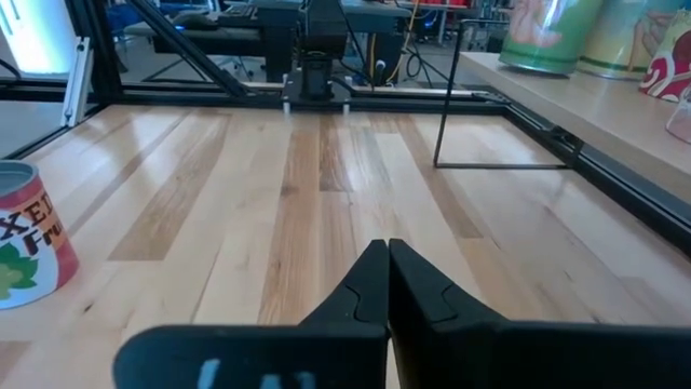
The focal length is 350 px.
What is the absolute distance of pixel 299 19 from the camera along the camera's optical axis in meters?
0.565

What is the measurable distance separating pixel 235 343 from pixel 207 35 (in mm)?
1093

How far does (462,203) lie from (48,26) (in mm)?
3909

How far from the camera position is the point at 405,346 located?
0.076 m

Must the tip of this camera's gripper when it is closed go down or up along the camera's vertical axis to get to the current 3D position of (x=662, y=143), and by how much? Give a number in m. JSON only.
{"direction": "up", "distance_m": 0.047}

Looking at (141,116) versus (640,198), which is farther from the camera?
(141,116)

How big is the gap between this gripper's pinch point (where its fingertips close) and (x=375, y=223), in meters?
0.249

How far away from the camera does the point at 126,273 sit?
0.907 ft

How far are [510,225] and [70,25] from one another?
0.703 m

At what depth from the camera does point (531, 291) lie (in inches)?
11.33

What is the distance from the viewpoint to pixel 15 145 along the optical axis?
1.471ft

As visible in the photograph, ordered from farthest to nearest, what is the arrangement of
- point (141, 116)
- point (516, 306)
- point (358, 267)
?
1. point (141, 116)
2. point (516, 306)
3. point (358, 267)

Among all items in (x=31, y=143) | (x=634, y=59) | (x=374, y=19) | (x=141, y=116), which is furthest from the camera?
(x=374, y=19)

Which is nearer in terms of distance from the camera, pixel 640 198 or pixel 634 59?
pixel 634 59

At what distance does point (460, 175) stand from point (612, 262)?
190mm

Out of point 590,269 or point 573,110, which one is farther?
point 590,269

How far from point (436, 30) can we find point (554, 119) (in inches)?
191.30

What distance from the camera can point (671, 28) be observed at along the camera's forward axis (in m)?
0.260

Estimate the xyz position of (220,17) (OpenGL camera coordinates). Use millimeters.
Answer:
(-373, 517, -998)

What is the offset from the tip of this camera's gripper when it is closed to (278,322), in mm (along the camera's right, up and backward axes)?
(-61, -72, -138)

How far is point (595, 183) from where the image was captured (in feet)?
1.492

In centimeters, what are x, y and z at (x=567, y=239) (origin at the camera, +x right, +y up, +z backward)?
(22.3, -4.4, -35.2)

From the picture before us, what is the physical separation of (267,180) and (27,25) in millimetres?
3771

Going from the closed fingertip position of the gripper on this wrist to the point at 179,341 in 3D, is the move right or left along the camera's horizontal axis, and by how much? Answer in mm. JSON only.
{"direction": "left", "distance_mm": 27}

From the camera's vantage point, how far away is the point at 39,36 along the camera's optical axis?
2882mm

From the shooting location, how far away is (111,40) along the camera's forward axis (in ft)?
1.883

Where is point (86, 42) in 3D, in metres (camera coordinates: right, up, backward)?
(-0.415, 0.242, -0.542)
